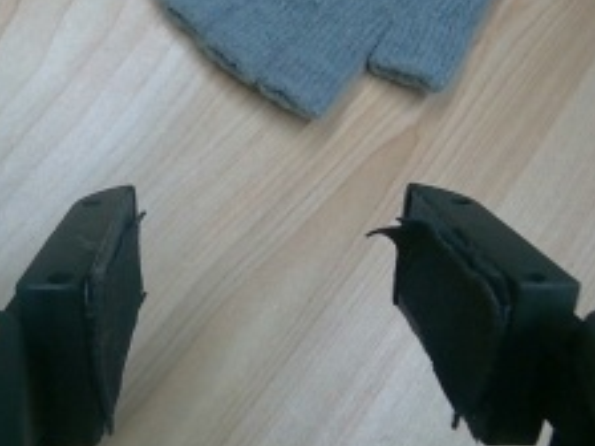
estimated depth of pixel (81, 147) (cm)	17.8
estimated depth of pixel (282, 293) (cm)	17.8
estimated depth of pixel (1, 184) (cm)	16.8
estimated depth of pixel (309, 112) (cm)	19.0
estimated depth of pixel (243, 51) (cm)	19.3
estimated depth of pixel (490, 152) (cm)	21.4
